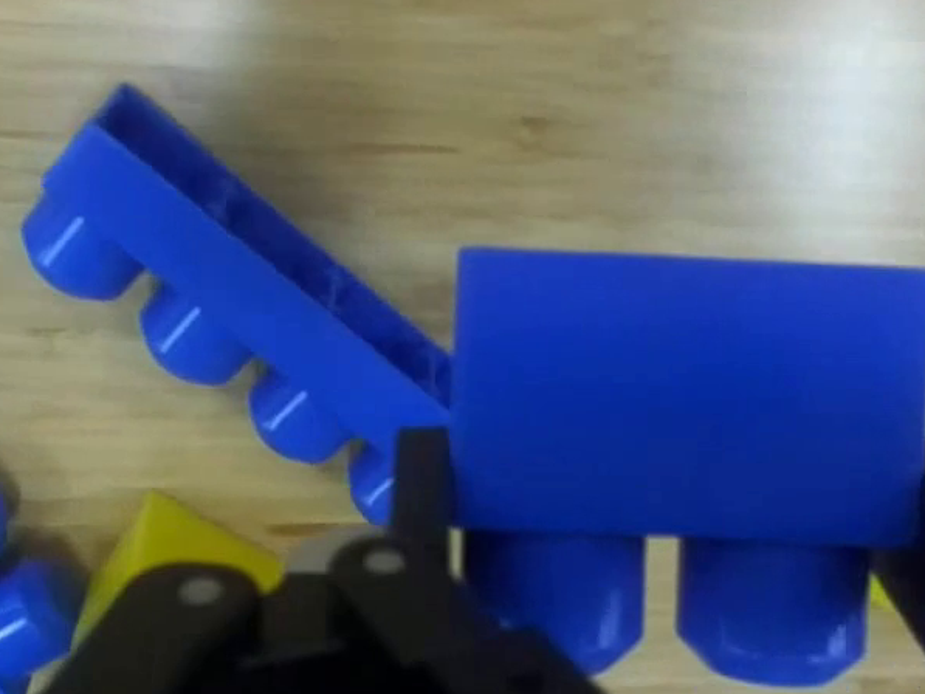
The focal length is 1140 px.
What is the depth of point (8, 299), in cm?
27.0
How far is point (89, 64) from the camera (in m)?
0.251
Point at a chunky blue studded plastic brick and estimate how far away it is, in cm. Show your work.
Pixel: (691, 392)
Edges: (453, 456), (920, 480)
Apparent span = √((920 − 453)² + (480 − 456)²) = 468 px
True span ≈ 6.2 cm
Distance from the camera = focal length × true span ÷ apparent span = 1140 × 6.2 ÷ 468 = 15.1 cm
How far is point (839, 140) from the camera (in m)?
0.287
